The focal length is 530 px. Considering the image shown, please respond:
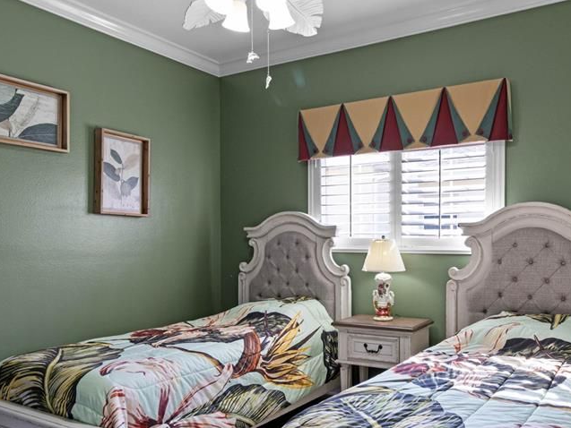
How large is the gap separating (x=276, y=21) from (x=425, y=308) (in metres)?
2.22

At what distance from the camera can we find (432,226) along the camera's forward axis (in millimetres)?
3608

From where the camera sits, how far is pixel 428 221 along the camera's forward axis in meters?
3.63

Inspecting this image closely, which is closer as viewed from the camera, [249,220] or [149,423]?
[149,423]

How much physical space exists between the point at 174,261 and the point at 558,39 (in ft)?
10.6

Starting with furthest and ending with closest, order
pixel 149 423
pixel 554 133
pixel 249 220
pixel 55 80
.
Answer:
pixel 249 220, pixel 55 80, pixel 554 133, pixel 149 423

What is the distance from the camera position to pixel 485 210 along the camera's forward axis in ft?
11.1

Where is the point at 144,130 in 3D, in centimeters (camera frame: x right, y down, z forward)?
(-106, -63, 426)

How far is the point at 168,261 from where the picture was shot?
439cm

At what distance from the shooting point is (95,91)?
3.96 metres

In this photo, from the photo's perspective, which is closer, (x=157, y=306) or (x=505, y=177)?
(x=505, y=177)

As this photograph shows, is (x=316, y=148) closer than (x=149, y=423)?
No

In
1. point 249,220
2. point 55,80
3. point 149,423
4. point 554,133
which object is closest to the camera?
point 149,423

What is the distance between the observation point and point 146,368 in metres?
2.61

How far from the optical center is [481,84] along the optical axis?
3385mm

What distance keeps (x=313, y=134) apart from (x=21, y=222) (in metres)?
2.07

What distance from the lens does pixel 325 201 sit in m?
4.15

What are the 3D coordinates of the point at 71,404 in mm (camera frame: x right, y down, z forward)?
(-938, 848, 2427)

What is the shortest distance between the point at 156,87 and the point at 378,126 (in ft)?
5.89

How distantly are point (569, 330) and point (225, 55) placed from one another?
3445 mm

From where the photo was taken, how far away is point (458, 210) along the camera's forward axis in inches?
138

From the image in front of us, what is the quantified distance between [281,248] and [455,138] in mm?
1602

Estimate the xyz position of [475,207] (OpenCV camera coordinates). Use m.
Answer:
(1.28, -0.05, 3.43)
